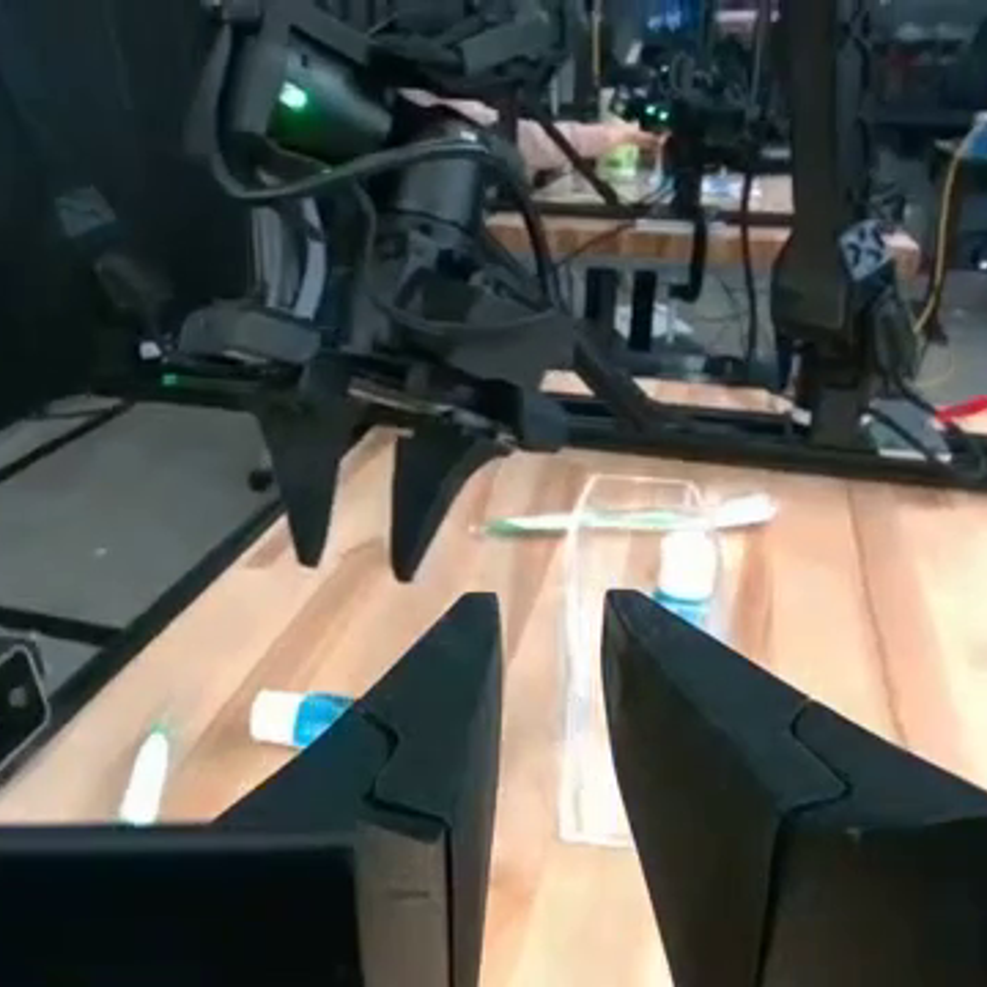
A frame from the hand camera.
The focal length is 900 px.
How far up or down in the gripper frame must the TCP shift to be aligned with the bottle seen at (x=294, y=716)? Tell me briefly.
A correction of 17.8 cm down.
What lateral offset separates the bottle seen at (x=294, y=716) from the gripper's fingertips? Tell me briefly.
9.4 cm left, more or less.
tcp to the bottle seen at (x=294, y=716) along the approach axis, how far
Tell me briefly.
Approximately 24.2 cm.
